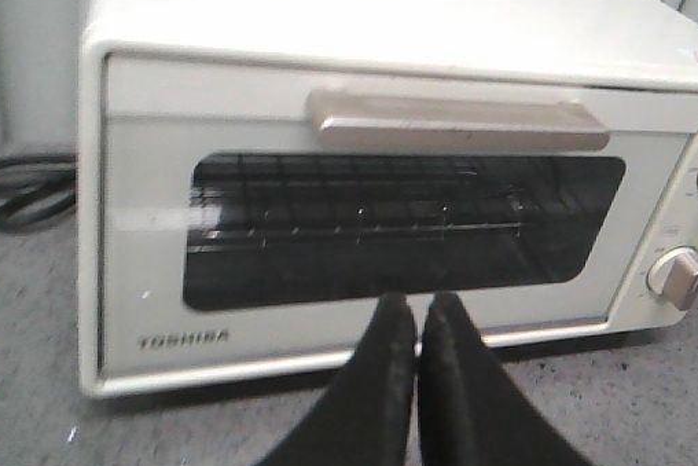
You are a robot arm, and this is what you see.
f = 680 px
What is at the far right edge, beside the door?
It is a control knob.
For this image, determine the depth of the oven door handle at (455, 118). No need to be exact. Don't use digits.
Twenty-eight centimetres
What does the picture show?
A gripper's dark fingers point toward a white appliance with a closed, windowed door, sitting on a speckled grey surface.
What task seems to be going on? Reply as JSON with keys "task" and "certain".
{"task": "approaching a toaster oven, possibly to open its door", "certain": false}
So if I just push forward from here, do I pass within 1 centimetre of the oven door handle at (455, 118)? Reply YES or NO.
NO
